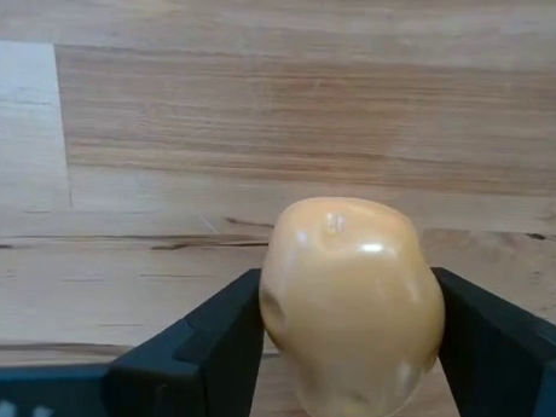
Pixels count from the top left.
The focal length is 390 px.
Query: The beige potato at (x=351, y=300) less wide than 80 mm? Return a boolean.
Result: True
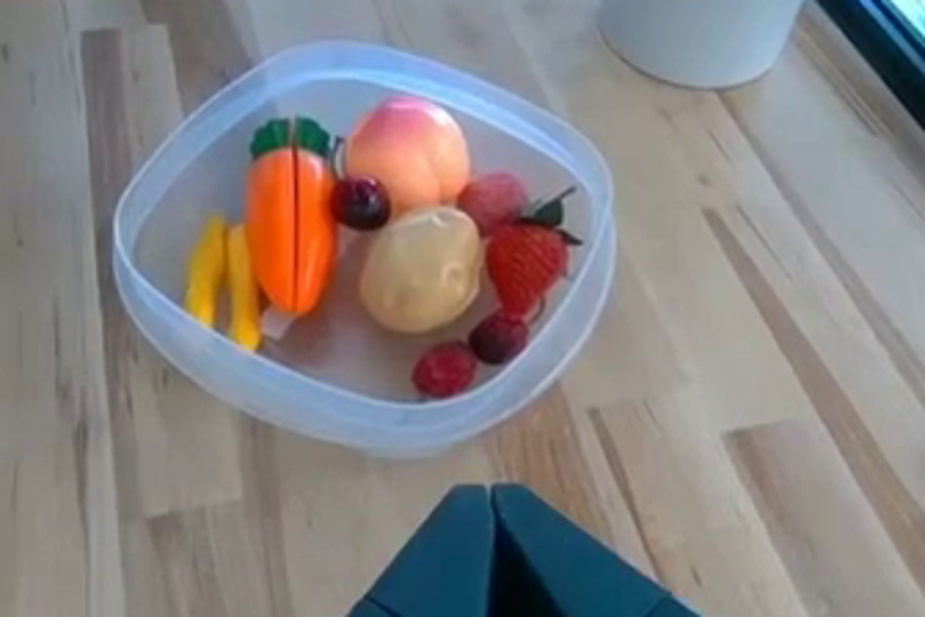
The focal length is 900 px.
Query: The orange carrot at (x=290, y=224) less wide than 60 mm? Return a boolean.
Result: True
